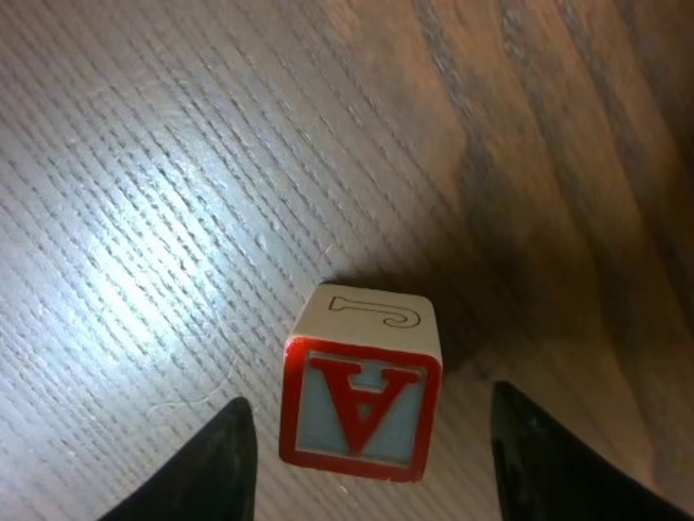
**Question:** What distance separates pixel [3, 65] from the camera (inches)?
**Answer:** 4.3 inches

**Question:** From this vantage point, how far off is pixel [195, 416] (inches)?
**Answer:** 5.1 inches

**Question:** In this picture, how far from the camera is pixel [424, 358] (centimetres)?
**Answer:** 8.5 centimetres

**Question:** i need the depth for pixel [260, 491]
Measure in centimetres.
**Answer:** 13.4 centimetres

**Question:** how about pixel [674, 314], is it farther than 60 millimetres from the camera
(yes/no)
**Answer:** yes

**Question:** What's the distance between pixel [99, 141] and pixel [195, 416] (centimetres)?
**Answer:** 7.5 centimetres

